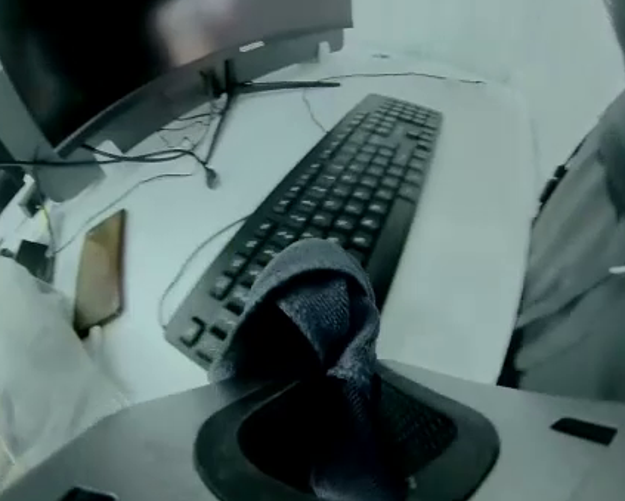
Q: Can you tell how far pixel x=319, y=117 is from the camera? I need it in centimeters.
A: 32.9
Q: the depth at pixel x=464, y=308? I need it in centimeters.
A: 15.3
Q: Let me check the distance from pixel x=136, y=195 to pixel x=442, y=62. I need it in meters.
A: 0.936
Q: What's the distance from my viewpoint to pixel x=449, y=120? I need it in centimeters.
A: 30.6
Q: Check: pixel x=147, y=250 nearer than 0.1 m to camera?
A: No
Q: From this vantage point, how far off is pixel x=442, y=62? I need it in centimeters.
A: 55.5
